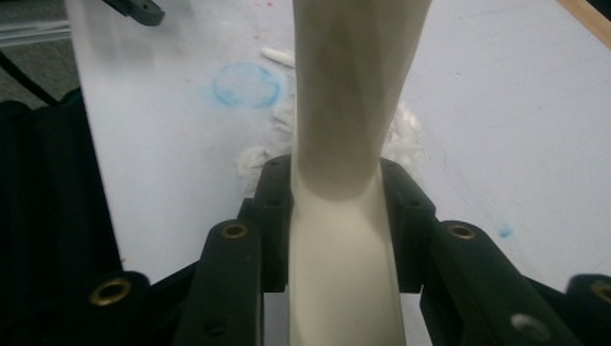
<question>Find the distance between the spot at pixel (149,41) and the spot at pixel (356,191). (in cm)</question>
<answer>22.4 centimeters</answer>
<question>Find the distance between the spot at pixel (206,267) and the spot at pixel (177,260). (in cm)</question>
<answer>12.4 centimeters</answer>
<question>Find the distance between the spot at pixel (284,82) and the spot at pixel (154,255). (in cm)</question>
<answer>14.9 centimeters</answer>
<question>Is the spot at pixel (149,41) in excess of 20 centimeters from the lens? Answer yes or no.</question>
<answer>yes</answer>
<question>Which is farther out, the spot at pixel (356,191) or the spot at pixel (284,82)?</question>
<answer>the spot at pixel (284,82)</answer>
